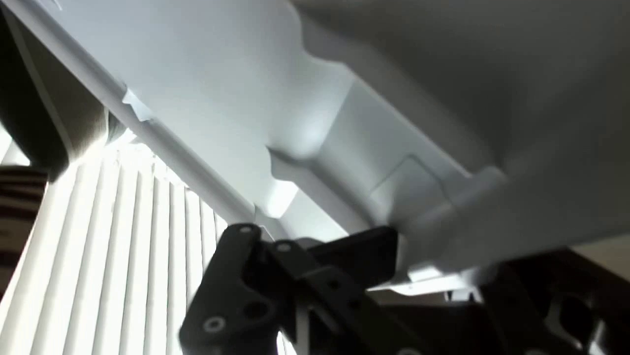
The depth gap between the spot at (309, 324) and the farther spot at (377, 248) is 2.5 cm.
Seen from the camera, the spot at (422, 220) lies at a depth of 12.8 cm.
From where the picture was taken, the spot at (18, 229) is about 40.4 cm away.
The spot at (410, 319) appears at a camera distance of 7.7 cm.
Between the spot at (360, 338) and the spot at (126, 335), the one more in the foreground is the spot at (360, 338).
